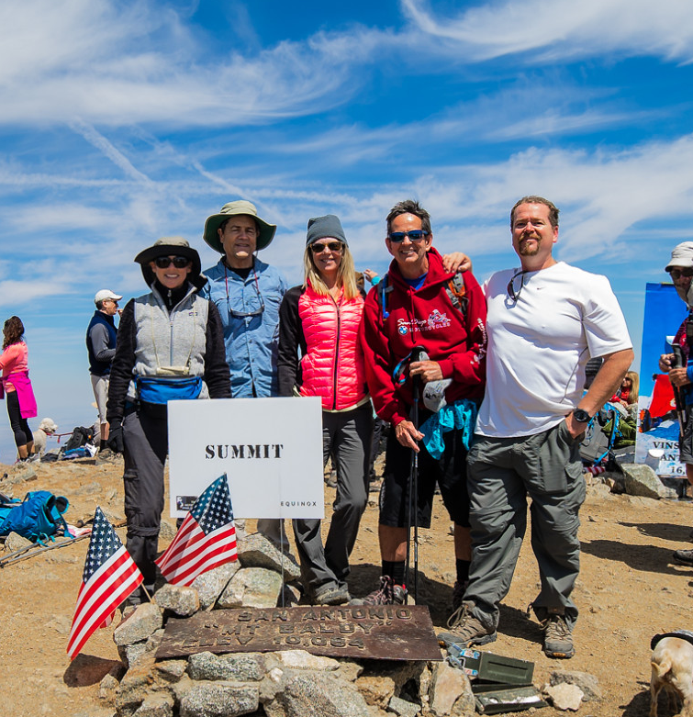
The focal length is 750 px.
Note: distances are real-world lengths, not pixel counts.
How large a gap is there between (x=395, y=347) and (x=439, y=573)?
102 inches

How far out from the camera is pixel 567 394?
4.72 m

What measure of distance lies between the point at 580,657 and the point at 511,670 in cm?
81

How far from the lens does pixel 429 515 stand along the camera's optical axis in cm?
532

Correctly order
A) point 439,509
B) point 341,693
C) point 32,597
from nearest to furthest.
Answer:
point 341,693 < point 32,597 < point 439,509

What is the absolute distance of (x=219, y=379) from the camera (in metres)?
5.51

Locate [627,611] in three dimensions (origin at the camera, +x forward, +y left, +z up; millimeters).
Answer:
(5800, -2209, -1993)

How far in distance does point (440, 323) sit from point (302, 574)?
213 cm

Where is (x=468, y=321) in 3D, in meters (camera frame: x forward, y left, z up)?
(5.00, -0.82, 0.24)

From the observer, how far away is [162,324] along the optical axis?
5346mm

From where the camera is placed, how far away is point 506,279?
4939 millimetres

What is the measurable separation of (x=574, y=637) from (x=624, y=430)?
7.54 meters

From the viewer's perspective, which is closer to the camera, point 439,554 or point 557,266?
point 557,266

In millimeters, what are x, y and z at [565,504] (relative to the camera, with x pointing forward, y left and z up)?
(4743, -1403, -934)

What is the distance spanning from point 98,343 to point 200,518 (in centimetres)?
765

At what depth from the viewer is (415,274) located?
5.00 m

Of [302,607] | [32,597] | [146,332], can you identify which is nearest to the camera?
[302,607]

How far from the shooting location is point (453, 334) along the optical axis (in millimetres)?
4981

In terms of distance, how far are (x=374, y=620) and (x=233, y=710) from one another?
99 cm

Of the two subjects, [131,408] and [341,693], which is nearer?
[341,693]

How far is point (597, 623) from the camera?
5538 millimetres

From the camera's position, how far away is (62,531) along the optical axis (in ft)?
26.3

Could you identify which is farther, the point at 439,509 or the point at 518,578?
the point at 439,509
